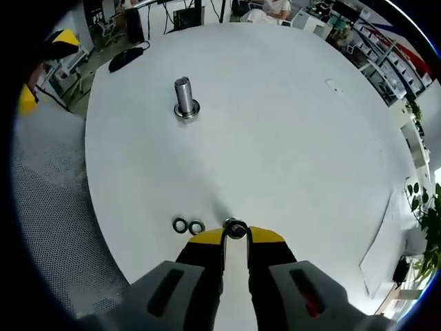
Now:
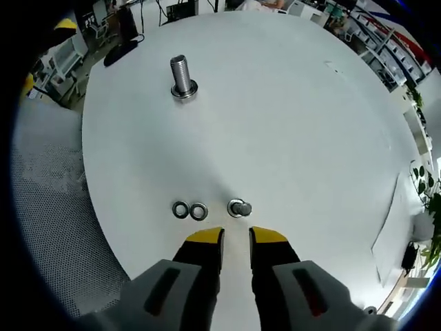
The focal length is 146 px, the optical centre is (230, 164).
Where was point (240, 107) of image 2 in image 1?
[240, 130]
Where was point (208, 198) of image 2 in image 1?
[206, 216]
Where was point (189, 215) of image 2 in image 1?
[187, 231]
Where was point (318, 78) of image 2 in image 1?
[318, 98]
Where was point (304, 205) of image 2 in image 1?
[295, 225]
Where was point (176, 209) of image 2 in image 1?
[176, 225]
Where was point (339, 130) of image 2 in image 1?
[334, 152]
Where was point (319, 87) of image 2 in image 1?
[318, 108]
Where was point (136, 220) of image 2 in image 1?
[138, 231]
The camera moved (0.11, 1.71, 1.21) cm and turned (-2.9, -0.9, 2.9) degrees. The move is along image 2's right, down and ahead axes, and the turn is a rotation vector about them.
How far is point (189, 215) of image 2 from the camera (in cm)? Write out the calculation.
Match in image 1: (187, 231)
Lens distortion: too large to triangulate
Depth: about 14.5 cm
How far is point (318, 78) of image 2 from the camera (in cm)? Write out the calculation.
Match in image 1: (318, 98)
Lens distortion: too large to triangulate
Depth: about 23.3 cm
